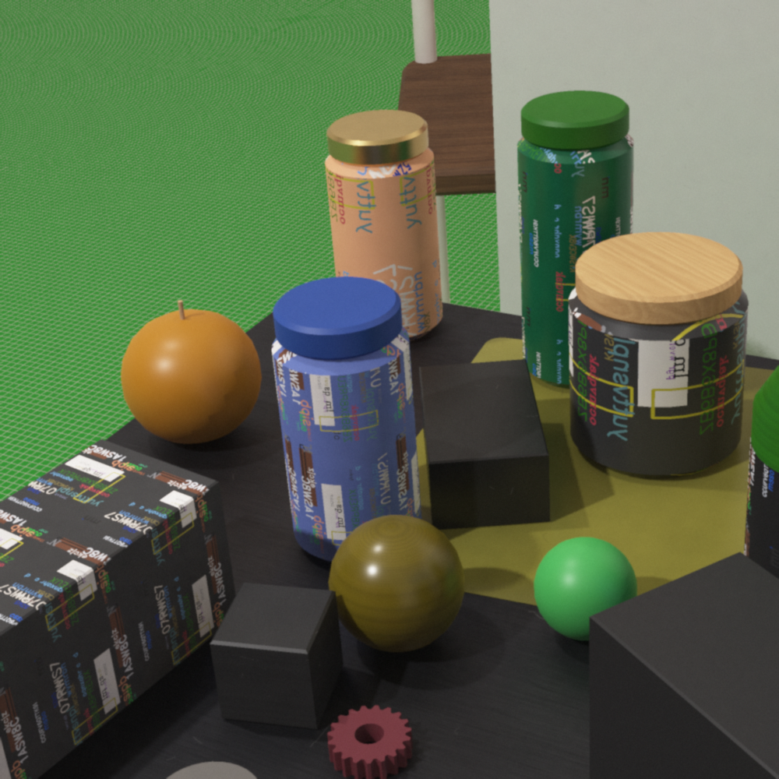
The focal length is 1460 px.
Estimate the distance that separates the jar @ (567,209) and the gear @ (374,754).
31.6 centimetres
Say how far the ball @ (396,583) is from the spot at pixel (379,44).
316.8 centimetres
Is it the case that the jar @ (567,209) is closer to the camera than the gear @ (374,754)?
no
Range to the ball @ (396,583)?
58.2 centimetres
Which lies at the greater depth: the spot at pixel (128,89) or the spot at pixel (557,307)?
the spot at pixel (128,89)
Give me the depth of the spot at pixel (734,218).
111.8 centimetres
